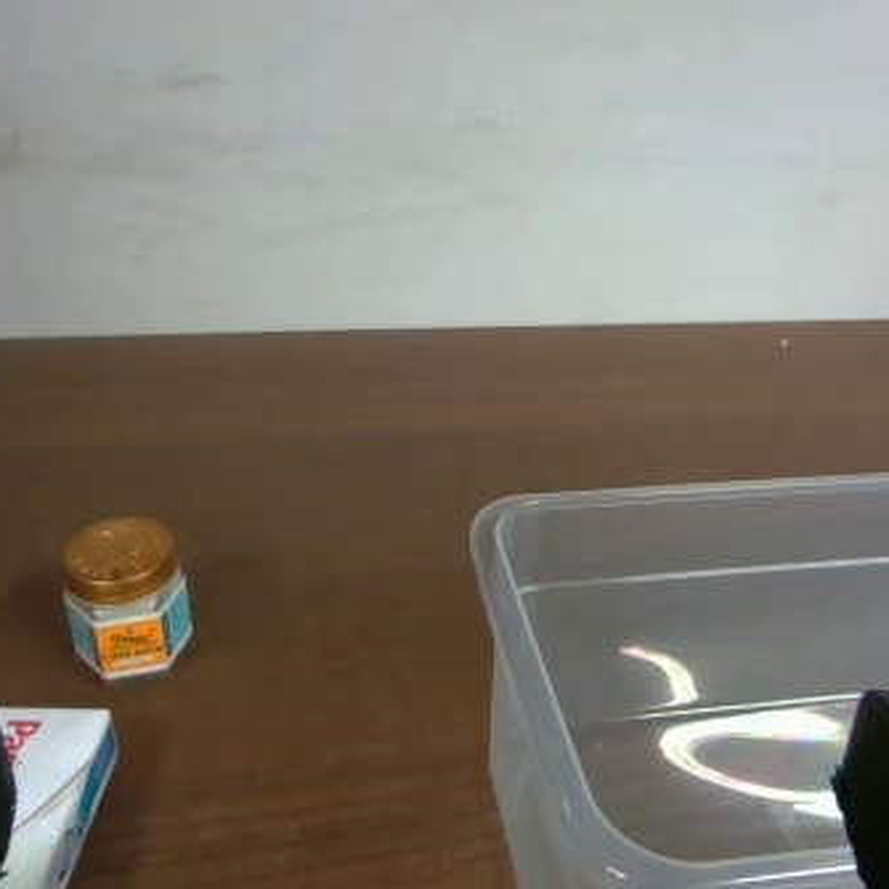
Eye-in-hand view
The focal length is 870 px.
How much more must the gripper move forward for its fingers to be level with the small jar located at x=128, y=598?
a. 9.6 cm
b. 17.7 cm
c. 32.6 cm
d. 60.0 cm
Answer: b
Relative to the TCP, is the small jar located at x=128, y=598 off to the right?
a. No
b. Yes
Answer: a
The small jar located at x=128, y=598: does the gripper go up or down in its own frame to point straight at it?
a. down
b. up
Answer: a
